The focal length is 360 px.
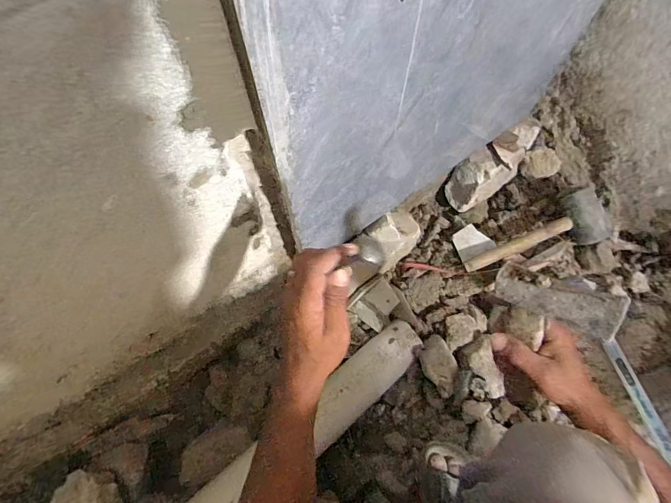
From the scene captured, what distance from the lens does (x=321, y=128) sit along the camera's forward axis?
0.362m

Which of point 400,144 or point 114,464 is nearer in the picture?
point 400,144

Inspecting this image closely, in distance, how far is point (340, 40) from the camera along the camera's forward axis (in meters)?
0.286

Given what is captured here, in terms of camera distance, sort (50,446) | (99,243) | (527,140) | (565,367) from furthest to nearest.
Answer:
(527,140), (50,446), (565,367), (99,243)

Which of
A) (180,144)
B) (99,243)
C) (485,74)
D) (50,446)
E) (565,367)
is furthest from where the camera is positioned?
(50,446)

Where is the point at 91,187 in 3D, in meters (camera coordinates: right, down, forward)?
(-0.185, -0.049, 0.279)

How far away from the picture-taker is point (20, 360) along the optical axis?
394 mm

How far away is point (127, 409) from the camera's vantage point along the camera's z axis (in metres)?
0.692

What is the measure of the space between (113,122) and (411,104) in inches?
12.50

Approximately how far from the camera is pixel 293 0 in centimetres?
23.5

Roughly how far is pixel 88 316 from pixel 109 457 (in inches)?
15.44

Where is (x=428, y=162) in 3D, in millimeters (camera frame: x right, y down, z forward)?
(163, -157, 631)

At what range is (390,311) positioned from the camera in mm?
711

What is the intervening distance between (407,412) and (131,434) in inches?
20.17

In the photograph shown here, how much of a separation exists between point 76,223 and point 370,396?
530 millimetres

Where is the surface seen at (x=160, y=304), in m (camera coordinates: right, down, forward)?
(-0.229, 0.069, 0.485)

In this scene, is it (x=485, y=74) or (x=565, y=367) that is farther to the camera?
(x=485, y=74)

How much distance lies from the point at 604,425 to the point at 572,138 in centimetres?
61.7

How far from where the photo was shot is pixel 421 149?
0.557 m

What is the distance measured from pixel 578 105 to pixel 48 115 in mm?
839

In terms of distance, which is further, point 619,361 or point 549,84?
point 549,84

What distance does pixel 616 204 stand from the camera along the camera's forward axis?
741mm

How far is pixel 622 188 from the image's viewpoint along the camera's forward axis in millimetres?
720
